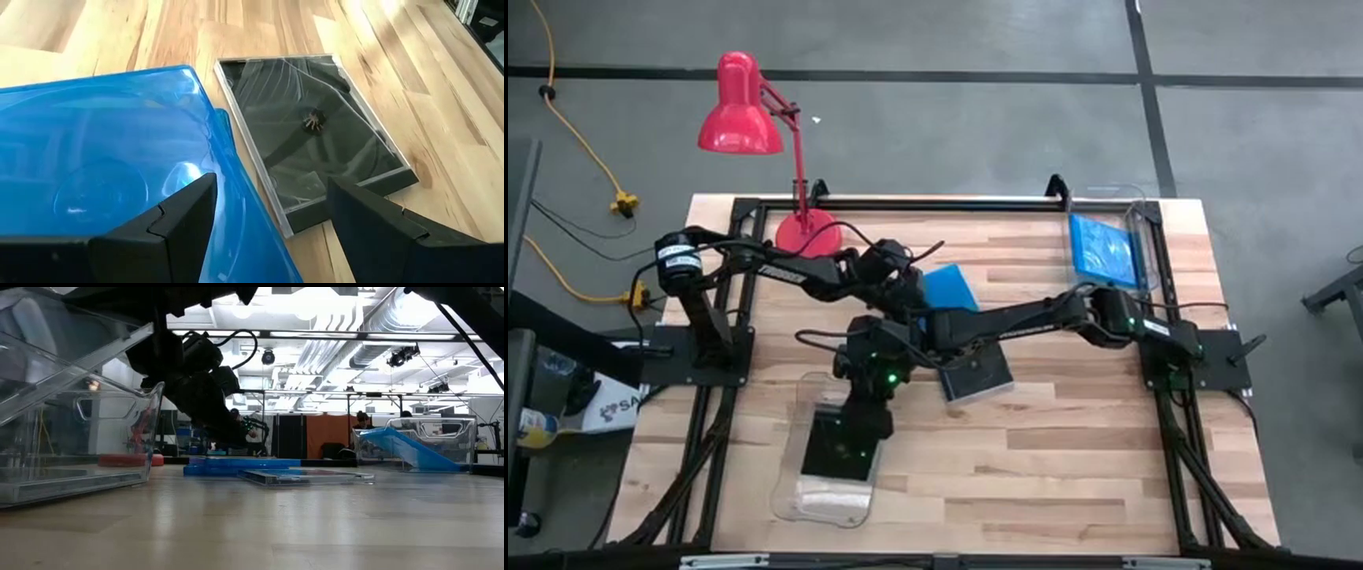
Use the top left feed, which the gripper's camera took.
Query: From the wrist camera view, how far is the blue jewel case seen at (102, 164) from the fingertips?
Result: ~9.6 centimetres
